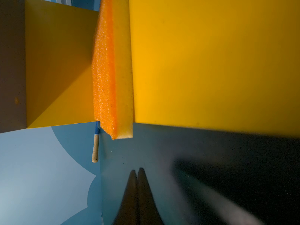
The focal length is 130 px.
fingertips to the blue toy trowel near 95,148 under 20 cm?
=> Nope
